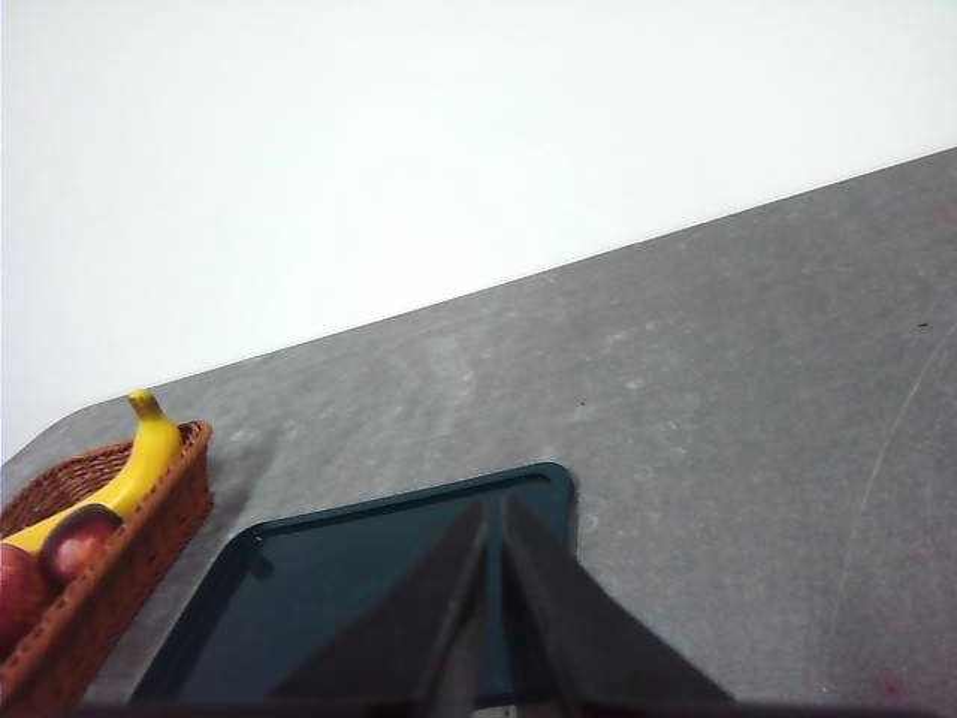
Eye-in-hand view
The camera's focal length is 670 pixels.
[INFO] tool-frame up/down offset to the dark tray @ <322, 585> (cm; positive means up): -22.0
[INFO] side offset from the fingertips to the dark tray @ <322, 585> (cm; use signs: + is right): -10.8
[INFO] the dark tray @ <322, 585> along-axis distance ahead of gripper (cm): 24.6
